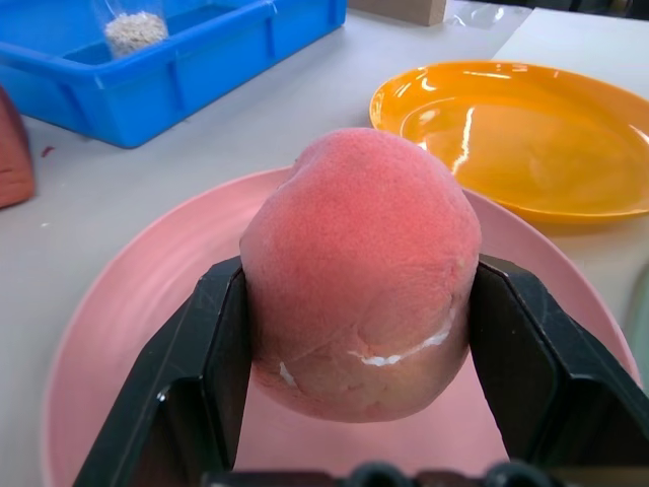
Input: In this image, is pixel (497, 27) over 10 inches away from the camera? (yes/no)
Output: yes
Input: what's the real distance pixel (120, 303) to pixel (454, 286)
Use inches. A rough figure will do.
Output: I get 5 inches.
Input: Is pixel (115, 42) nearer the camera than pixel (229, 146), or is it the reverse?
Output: Pixel (229, 146) is closest.
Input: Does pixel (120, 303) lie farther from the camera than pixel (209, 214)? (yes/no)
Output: no
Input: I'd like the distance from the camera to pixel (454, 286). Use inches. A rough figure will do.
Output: Its depth is about 3 inches.
